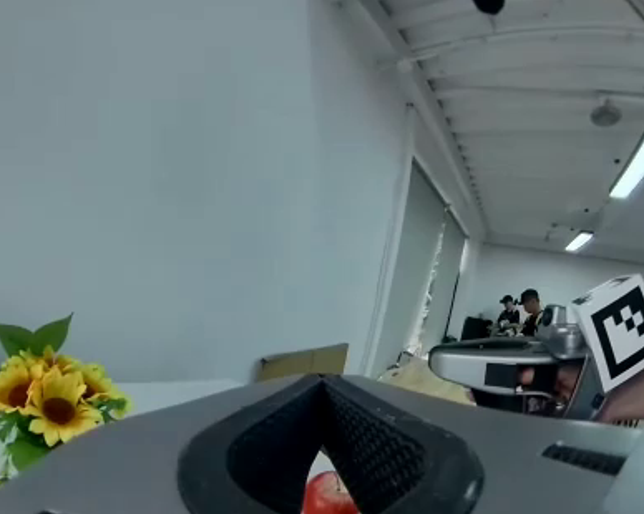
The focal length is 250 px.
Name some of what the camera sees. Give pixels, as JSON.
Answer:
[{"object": "apple", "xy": [331, 501]}]

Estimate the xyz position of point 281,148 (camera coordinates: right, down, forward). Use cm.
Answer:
(-14.8, -40.1, 86.8)

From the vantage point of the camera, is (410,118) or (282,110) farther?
(410,118)

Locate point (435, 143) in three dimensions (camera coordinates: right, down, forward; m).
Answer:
(1.042, -1.036, 2.065)

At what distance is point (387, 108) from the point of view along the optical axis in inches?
56.21

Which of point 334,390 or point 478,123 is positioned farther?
point 478,123

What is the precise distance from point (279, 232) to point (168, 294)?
44.0 centimetres

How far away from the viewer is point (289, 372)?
1001 millimetres

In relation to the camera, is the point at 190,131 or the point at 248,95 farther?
the point at 248,95

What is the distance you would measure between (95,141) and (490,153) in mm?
3042

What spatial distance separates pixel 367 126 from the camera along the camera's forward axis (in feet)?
4.175

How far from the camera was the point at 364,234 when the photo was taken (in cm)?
136.9

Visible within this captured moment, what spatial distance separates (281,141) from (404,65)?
3.476 feet

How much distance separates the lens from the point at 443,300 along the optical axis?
3.750 m

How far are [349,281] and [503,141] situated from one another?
214.0 cm

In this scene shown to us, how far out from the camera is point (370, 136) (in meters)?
1.308

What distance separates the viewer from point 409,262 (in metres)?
2.358

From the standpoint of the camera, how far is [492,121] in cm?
180.5
